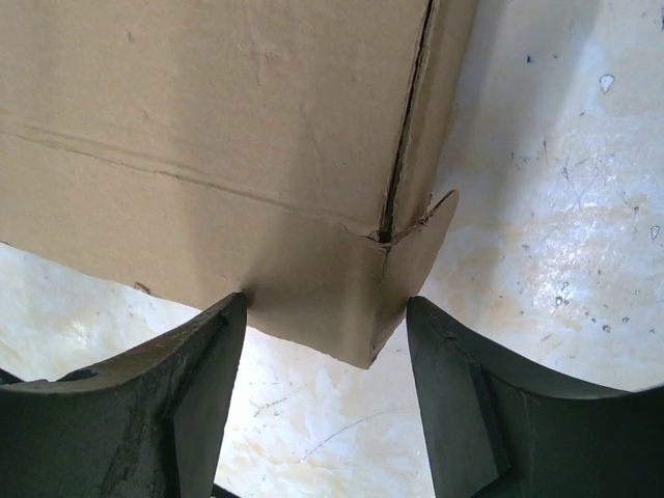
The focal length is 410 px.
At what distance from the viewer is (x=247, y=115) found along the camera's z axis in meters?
0.12

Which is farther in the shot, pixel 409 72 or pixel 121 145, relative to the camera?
pixel 121 145

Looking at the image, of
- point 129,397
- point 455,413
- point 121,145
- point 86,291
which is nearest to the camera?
point 129,397

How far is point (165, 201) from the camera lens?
0.14 metres

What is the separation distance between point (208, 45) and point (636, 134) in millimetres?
144

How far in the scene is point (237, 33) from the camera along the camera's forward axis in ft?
0.37

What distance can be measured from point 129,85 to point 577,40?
5.92 inches

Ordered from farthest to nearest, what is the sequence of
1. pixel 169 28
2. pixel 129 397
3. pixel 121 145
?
pixel 121 145 > pixel 169 28 > pixel 129 397

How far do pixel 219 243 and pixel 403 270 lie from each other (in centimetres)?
6.4

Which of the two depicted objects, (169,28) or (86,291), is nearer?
(169,28)

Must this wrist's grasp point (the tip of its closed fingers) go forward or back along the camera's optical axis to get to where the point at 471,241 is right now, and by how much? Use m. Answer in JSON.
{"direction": "forward", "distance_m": 0.021}

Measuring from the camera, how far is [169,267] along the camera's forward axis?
156 millimetres

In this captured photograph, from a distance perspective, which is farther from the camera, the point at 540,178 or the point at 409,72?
the point at 540,178

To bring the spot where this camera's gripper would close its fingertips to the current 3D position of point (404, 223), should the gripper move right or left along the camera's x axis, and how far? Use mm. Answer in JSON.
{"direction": "right", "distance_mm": 26}

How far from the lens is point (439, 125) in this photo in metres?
0.14

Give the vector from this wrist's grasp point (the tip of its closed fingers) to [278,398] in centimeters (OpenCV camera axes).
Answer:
(-2.8, 6.7, 9.3)

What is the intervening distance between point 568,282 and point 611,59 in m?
0.08

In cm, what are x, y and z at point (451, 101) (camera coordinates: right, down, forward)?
(4.4, -5.6, 14.9)

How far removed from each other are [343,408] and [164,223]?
0.14 meters

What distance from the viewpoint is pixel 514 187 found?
15.8 centimetres

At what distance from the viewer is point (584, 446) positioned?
0.05 m

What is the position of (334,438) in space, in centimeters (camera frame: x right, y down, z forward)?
(0.2, 10.9, 23.6)

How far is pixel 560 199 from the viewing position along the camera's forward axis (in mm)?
153

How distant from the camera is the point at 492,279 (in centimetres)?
17.3

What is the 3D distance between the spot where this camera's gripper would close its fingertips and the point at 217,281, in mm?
40

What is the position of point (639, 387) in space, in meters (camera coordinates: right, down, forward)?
(0.127, 0.056, 0.166)

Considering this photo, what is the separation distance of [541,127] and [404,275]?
2.98 inches
